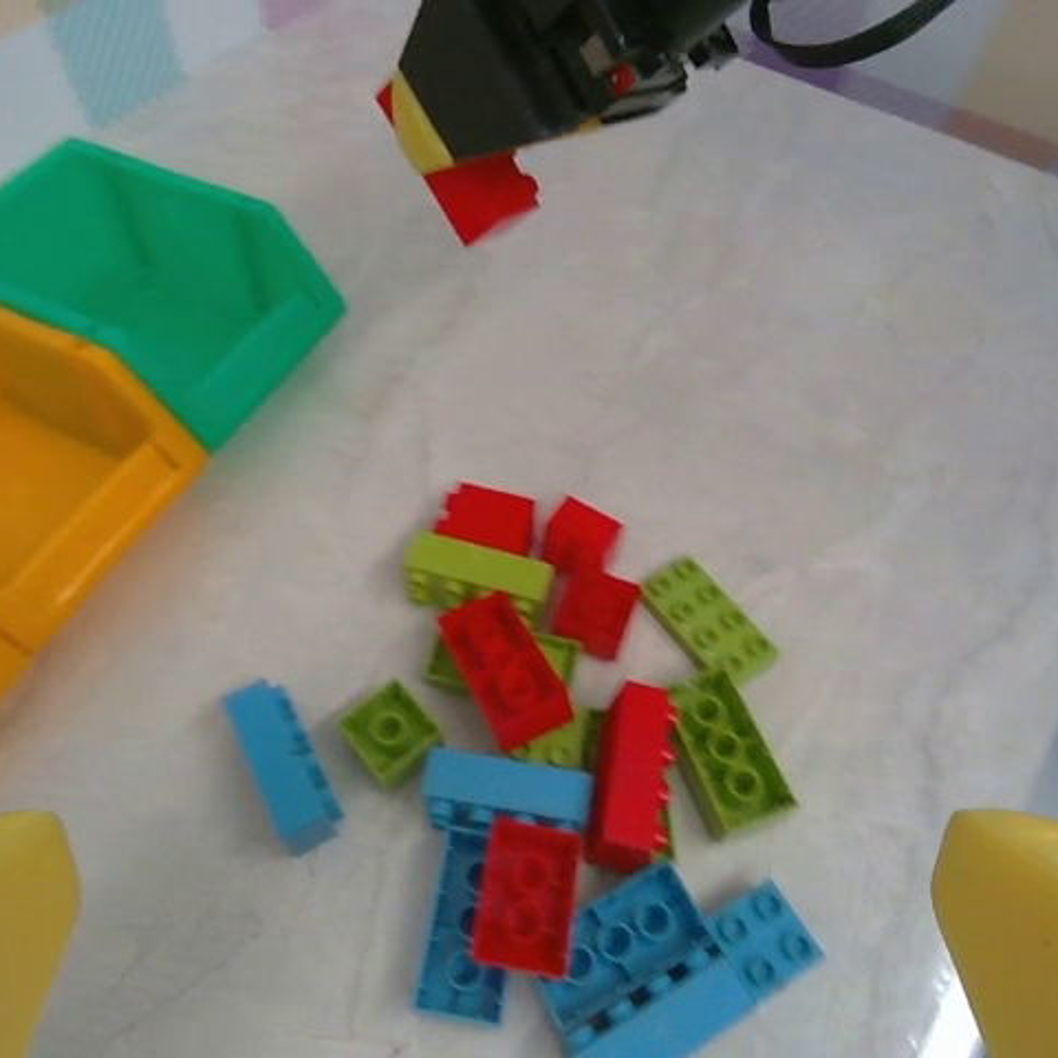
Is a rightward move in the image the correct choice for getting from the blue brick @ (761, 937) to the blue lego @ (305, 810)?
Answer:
no
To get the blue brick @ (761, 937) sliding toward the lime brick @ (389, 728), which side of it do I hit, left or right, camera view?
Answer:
right
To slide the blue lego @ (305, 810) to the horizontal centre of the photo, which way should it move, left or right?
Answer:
right
